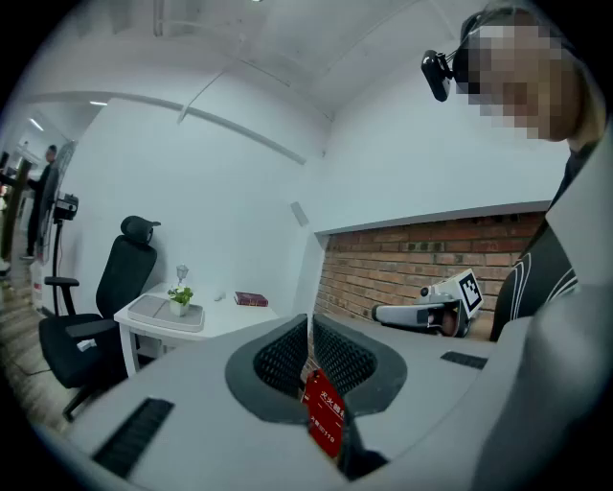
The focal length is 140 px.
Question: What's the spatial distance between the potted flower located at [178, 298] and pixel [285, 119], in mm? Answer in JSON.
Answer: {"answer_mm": 1745}

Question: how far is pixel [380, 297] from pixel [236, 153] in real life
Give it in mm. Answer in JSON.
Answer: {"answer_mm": 1509}

